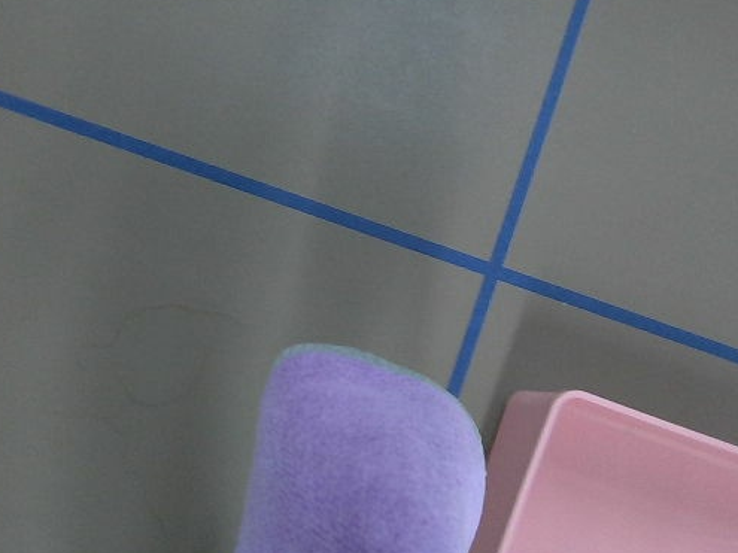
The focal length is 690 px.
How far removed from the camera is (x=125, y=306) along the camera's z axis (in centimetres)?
46.1

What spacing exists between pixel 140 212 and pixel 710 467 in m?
0.441

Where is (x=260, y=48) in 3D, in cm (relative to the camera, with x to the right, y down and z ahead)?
(-7.6, -15.9, 48.1)

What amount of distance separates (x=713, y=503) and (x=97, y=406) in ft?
1.436

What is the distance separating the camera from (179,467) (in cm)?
45.9

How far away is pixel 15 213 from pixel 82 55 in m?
0.116

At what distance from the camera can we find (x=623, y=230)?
503 millimetres

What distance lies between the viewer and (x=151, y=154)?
1.537 ft

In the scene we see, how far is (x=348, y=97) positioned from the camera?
486 millimetres

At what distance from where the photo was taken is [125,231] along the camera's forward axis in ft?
1.521

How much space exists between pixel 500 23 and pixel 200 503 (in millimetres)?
396

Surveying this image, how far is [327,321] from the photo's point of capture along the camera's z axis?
1.560ft

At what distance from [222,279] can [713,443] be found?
0.320m

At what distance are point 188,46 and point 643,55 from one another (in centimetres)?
32.8

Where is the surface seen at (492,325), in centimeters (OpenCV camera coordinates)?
(8.8, 3.5, 48.8)

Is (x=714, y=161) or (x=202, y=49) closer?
(x=202, y=49)

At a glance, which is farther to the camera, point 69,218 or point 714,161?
point 714,161

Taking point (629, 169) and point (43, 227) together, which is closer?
point (43, 227)

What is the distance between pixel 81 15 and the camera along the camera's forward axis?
0.468 metres

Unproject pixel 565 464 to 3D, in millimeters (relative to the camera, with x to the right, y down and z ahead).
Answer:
(139, 133, 486)

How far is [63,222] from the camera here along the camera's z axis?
460mm
